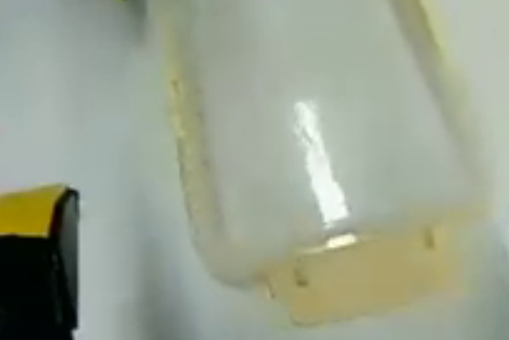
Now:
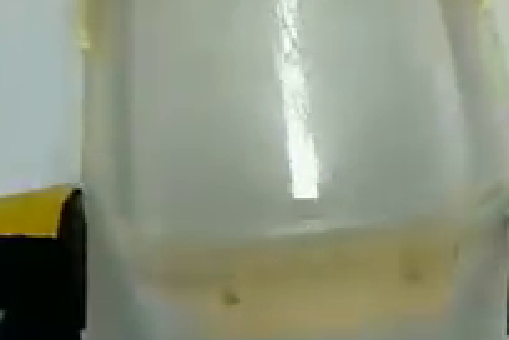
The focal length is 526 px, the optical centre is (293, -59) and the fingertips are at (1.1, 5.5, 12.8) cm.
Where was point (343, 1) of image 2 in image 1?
[350, 97]
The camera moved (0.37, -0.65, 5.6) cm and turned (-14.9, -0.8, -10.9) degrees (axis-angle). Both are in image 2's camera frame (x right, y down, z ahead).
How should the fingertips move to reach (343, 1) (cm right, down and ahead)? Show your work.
In image 1: (350, 97)
Lens distortion: too large to triangulate
Depth by eye ≈ 14.7 cm
Right of the camera = (x - centre x) * depth / focal length = (343 - 293) * 14.7 / 526 = 1.4 cm
Down from the camera = (y - centre y) * depth / focal length = (1 - (-59)) * 14.7 / 526 = 1.7 cm
From the fingertips = (right, down, depth) - fingertips = (1.4, 1.7, 14.7) - (1.1, 5.5, 12.8) = (0.3, -3.8, 1.9) cm
Is that point where the fingertips would close? no
